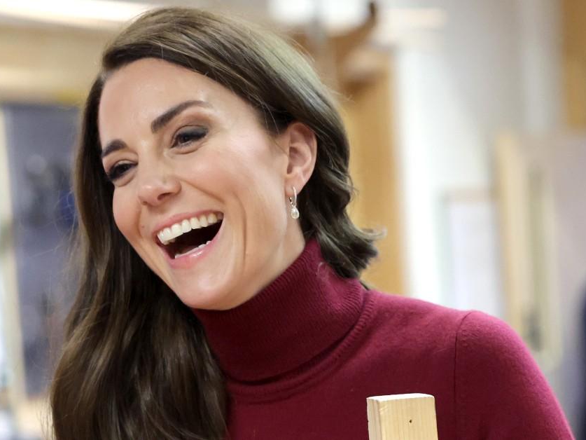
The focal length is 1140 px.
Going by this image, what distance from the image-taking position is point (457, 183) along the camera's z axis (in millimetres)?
5075

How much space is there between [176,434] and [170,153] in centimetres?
37

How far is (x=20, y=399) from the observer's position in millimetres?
3060

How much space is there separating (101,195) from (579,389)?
14.5 feet

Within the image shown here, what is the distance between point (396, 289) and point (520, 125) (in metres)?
1.62

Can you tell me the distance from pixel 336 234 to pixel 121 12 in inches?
45.7

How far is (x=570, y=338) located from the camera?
5.53m

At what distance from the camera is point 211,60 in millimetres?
1244

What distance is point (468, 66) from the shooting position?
5.20m

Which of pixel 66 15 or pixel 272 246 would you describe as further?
pixel 66 15

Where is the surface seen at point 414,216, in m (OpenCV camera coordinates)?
(0.51, -0.02, 4.73)

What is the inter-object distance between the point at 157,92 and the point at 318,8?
1965mm

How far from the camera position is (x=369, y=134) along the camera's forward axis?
471cm

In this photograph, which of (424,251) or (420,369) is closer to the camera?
(420,369)

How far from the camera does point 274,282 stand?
1307 mm

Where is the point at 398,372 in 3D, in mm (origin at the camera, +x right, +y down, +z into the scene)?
(118, 170, 1267)

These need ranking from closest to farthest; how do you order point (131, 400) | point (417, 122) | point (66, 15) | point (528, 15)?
1. point (131, 400)
2. point (66, 15)
3. point (417, 122)
4. point (528, 15)

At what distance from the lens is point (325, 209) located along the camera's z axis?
4.65 ft

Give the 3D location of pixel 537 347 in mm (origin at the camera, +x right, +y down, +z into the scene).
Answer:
(1119, 582, 5208)

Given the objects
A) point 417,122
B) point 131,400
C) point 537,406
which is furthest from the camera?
point 417,122

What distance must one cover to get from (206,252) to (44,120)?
2052mm

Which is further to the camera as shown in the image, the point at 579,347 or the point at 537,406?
the point at 579,347

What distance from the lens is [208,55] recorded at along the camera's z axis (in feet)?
4.09
